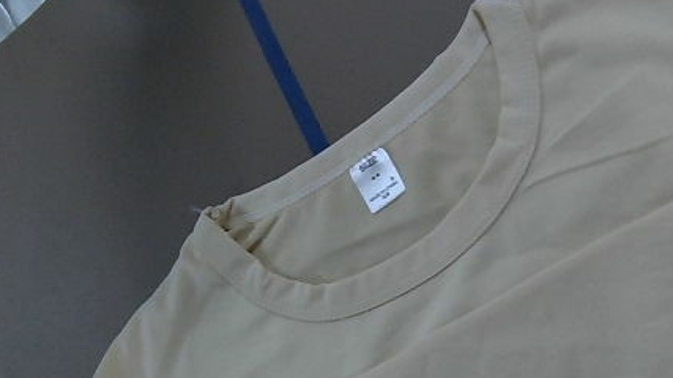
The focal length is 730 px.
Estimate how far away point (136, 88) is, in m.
0.41
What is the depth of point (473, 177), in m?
0.33
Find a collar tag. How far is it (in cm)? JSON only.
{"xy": [380, 181], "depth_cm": 34.3}
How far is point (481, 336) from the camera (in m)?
0.32
